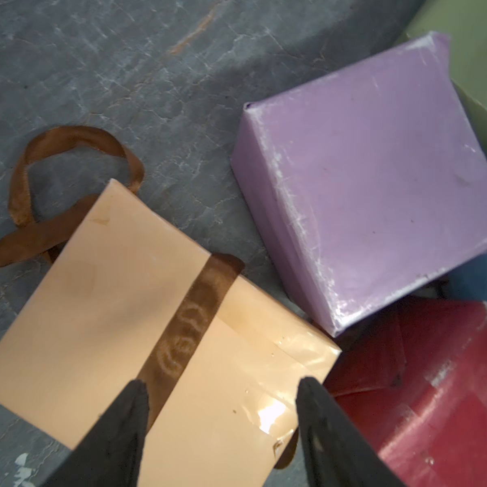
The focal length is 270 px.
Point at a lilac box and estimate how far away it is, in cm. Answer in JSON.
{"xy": [361, 169], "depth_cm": 15.8}
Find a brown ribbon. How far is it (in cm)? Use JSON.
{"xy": [37, 239], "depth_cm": 19.4}
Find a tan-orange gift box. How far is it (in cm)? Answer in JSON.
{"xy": [80, 339], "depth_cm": 15.2}
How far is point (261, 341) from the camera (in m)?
0.162
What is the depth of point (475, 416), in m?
0.163
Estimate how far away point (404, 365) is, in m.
0.177
